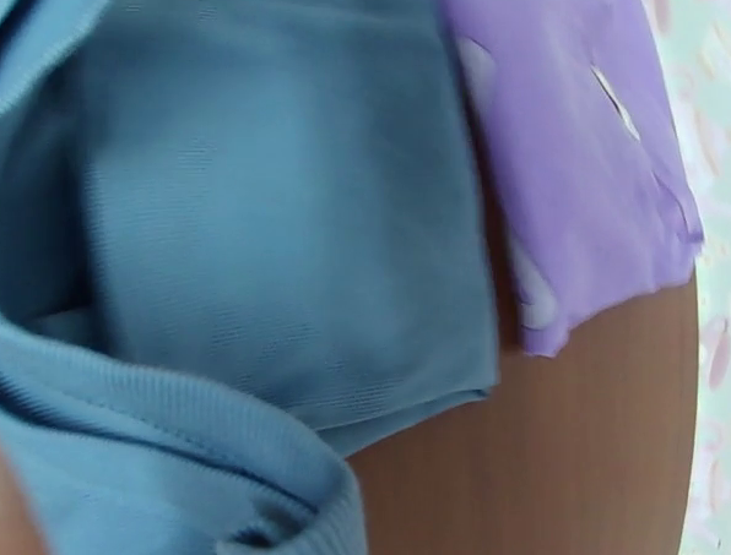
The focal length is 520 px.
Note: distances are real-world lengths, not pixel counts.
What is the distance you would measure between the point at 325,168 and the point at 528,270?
0.353 ft

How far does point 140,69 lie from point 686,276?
12.46 inches

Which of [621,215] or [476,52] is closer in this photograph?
[476,52]

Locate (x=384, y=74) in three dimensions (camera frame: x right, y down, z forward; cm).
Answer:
(0.8, -7.7, 18.3)

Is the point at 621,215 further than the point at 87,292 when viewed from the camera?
Yes

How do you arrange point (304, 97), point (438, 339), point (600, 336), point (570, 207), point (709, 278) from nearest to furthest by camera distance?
point (304, 97) → point (438, 339) → point (570, 207) → point (600, 336) → point (709, 278)

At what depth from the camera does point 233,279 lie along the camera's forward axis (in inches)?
5.88

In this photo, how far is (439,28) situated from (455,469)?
0.201 metres

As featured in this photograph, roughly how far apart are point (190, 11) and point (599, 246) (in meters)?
0.202

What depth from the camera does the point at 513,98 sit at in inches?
8.11

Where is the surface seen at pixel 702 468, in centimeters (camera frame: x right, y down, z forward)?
(34.4, 17.8, 40.3)

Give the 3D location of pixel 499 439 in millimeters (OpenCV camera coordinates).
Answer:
(68, 79, 244)

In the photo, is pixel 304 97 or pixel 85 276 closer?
pixel 85 276

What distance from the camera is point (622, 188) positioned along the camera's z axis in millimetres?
242

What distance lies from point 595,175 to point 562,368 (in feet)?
0.348

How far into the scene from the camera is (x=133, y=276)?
0.435ft

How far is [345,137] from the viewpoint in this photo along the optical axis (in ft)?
0.562

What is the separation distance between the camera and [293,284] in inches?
6.29

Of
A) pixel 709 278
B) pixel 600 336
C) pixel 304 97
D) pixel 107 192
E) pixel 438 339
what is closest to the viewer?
pixel 107 192

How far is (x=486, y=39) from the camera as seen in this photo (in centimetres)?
20.2

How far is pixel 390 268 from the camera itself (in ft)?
0.590

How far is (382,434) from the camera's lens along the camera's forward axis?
193 mm

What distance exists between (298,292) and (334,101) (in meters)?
0.067
